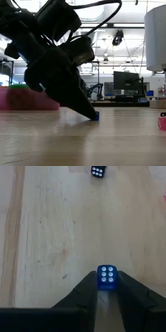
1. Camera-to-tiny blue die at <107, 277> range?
The camera is 4 inches from the tiny blue die at <107, 277>.
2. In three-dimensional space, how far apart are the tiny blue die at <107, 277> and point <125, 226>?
About 2 inches apart.
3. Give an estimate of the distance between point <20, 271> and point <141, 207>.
~5 inches
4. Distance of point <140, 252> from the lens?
Looks like 5 inches.
